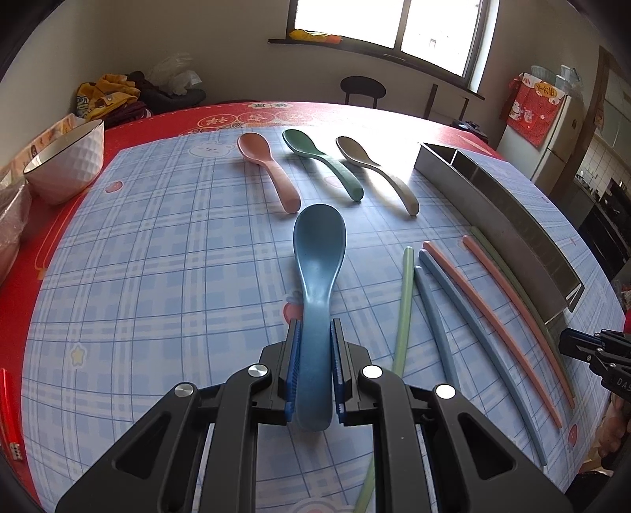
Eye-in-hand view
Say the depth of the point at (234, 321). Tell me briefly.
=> About 13.4 cm from the camera.
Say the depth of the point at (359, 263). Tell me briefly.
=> About 17.6 cm from the camera.
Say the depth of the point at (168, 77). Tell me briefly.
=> About 62.4 cm from the camera.
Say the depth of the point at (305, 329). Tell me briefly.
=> About 11.6 cm from the camera.
